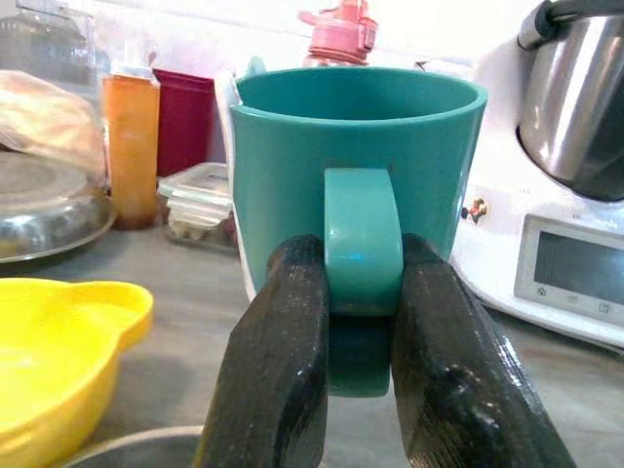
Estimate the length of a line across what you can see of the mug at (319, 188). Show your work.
Physical size ≈ 7.0 cm
Edge pixels: (232, 184), (462, 197)
Apparent size = √((462 − 232)² + (197 − 184)²) = 230 px
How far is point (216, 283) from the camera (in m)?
0.358
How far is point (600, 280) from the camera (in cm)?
35.3
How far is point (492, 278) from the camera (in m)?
0.364
